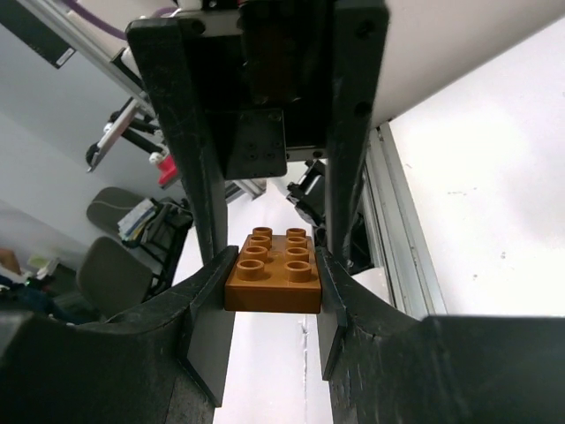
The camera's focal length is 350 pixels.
nearer to lens (the surface at [404, 245] / the surface at [361, 325]): surface at [361, 325]
the surface at [541, 157] z distance from camera (mm): 454
measured depth of the surface at [82, 122] (mm): 2441
far object the surface at [8, 229] vs the surface at [242, 238]: surface at [8, 229]
range to the surface at [48, 83] (mm): 2251
